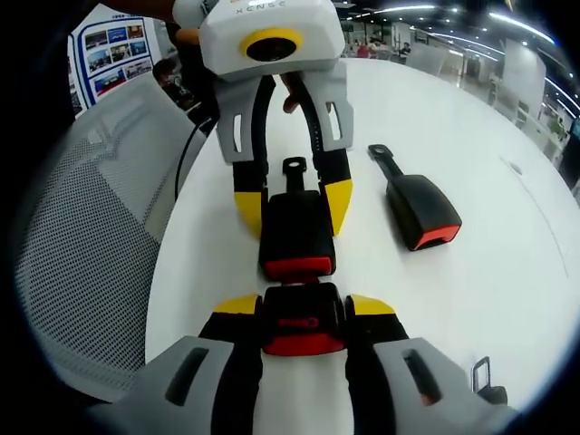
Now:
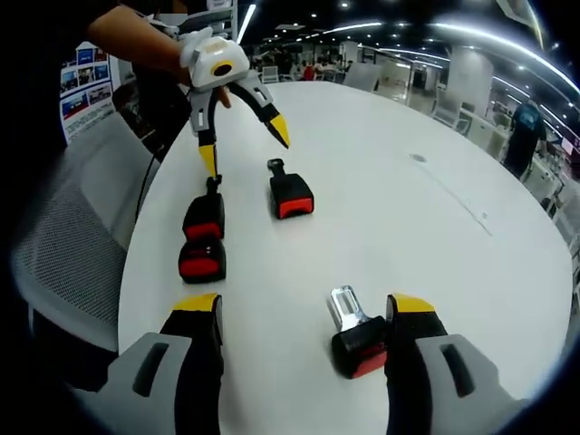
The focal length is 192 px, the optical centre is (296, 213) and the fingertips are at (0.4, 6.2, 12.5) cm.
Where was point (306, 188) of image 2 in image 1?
[453, 211]
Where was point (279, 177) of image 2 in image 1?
[398, 177]
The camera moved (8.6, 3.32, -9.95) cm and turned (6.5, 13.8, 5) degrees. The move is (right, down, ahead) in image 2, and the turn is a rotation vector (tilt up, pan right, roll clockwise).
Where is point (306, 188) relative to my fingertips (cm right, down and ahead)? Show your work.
In image 1: (453, 211)
Lens distortion: too large to triangulate
Depth ~ 24.9 cm
Right of the camera = (x - centre x) * depth / focal length = (306 - 296) * 24.9 / 192 = 1.3 cm
Down from the camera = (y - centre y) * depth / focal length = (188 - 213) * 24.9 / 192 = -3.2 cm
From the fingertips = (right, down, depth) - fingertips = (1.3, -3.2, 24.9) - (0.4, 6.2, 12.5) = (0.9, -9.4, 12.4) cm
Between the fingers? no
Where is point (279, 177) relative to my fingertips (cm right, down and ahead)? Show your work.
In image 1: (398, 177)
Lens distortion: too large to triangulate
Depth ~ 27.3 cm
Right of the camera ~ -2.4 cm
Down from the camera ~ -5.3 cm
From the fingertips = (right, down, depth) - fingertips = (-2.4, -5.3, 27.3) - (0.4, 6.2, 12.5) = (-2.8, -11.5, 14.8) cm
Between the fingers? no
